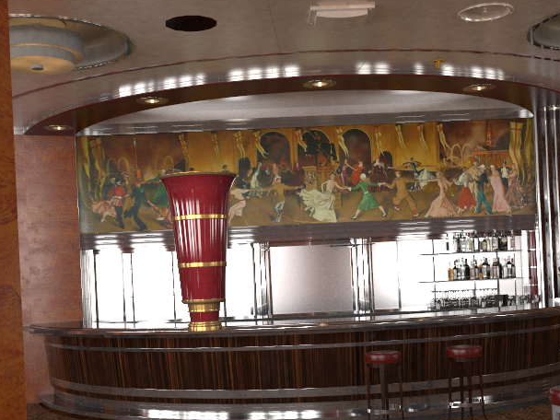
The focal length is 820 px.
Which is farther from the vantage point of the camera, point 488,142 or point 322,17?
point 488,142

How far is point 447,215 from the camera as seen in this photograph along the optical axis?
1126cm

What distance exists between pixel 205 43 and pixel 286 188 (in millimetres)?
4100

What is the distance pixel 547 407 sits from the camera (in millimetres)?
8541

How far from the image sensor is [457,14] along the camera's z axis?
6.87 meters

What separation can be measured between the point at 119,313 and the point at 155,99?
3.47 m

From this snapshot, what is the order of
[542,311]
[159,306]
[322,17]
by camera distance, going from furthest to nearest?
[159,306] > [542,311] > [322,17]

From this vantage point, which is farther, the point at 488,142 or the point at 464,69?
the point at 488,142

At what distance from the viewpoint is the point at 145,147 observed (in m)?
11.2

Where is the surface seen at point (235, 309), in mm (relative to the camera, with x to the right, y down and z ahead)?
(-621, 1376, 11274)

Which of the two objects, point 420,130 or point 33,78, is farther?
point 420,130

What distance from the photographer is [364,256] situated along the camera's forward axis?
11180 millimetres

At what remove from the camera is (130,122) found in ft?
36.6

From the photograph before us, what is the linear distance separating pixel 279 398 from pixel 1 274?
6656mm

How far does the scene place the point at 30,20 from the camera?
7082mm

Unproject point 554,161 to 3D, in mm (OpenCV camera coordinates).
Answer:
(3717, -649, 11186)

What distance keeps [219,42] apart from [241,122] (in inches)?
152

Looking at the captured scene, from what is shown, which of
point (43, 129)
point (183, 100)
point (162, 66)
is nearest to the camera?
point (162, 66)

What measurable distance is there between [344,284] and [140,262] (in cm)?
286

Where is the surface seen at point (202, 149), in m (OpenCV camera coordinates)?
(-1.06, -0.81, 11.23)

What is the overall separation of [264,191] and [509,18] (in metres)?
4.86

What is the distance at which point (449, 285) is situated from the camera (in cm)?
1139

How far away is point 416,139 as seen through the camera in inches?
446
